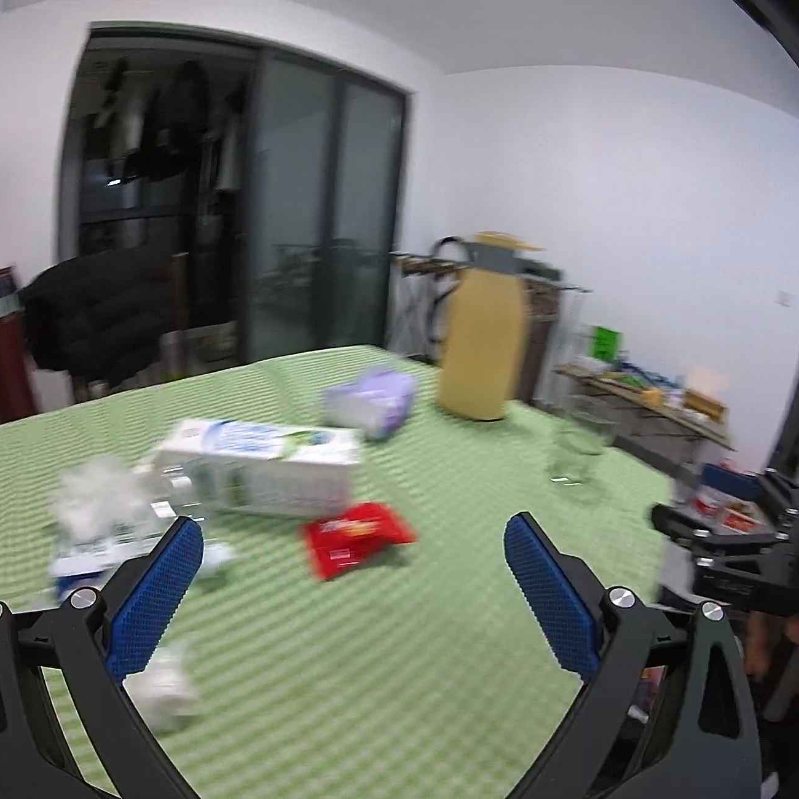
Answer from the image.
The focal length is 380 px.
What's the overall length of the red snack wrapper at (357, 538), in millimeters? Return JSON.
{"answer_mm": 95}
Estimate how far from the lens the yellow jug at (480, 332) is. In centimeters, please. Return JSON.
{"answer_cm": 56.7}
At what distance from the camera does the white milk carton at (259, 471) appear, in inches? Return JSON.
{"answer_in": 13.7}
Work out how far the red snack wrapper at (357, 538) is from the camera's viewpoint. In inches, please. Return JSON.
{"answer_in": 13.0}
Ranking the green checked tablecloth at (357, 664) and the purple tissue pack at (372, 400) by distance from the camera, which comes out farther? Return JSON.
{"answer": "purple tissue pack"}
